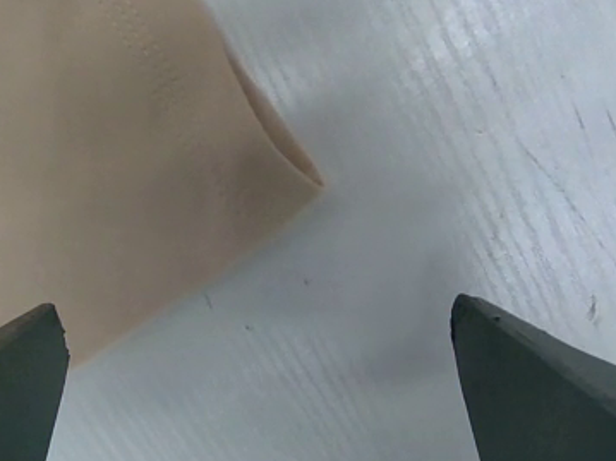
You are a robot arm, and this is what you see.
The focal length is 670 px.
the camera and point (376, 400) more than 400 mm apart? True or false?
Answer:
False
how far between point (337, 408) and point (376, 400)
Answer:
11 mm
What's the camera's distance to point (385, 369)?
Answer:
186 mm
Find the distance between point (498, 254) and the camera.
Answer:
177 mm
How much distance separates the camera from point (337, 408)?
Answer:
189 mm
